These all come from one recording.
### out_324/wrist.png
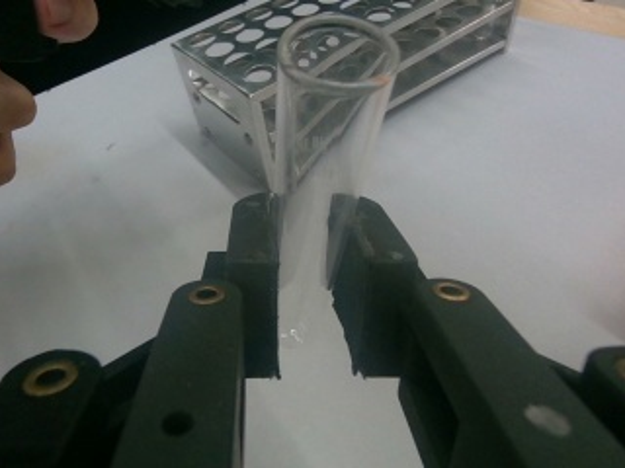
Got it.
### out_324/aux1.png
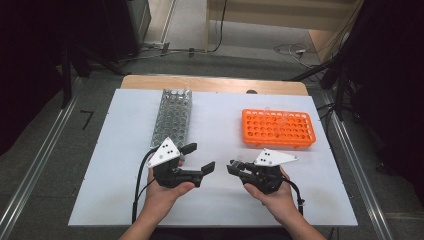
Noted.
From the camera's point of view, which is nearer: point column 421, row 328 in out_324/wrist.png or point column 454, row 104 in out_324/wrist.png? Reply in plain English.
Of the two, point column 421, row 328 in out_324/wrist.png and point column 454, row 104 in out_324/wrist.png, the one nearest the camera is point column 421, row 328 in out_324/wrist.png.
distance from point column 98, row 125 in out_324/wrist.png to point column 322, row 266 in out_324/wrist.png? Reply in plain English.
Point column 322, row 266 in out_324/wrist.png lies at a distance from point column 98, row 125 in out_324/wrist.png of about 34.8 cm.
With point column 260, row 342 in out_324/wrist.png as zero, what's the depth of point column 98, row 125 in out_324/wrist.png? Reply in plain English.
Behind point column 260, row 342 in out_324/wrist.png, at a greater camera distance, sits point column 98, row 125 in out_324/wrist.png, by 28.0 cm.
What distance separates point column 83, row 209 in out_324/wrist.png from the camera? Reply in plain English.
Seen from the camera, point column 83, row 209 in out_324/wrist.png lies at a depth of 28.8 cm.
